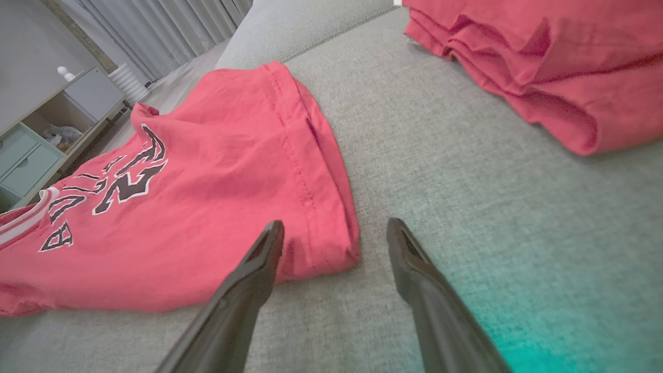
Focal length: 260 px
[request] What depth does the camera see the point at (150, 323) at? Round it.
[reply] roughly 0.12 meters
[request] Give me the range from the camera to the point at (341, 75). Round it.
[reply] roughly 0.19 meters
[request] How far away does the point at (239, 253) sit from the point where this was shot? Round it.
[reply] roughly 0.12 meters
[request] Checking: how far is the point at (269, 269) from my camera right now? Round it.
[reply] roughly 0.09 meters
